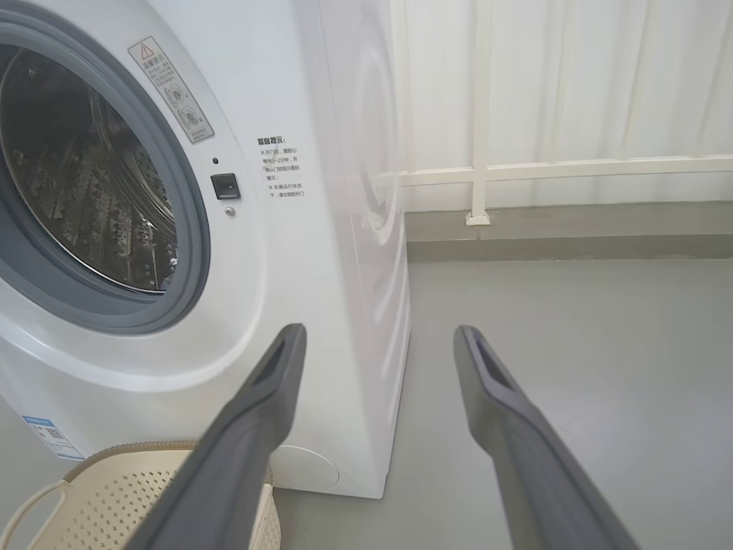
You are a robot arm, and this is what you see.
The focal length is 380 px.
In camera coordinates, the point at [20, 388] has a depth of 539 mm.
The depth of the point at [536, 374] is 724 mm.
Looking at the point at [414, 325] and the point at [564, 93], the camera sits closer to the point at [414, 325].
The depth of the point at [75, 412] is 540 mm.
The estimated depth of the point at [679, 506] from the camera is 467 mm.
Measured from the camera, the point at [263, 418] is 75 mm away.
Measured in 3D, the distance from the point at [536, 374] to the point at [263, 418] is 758 mm.
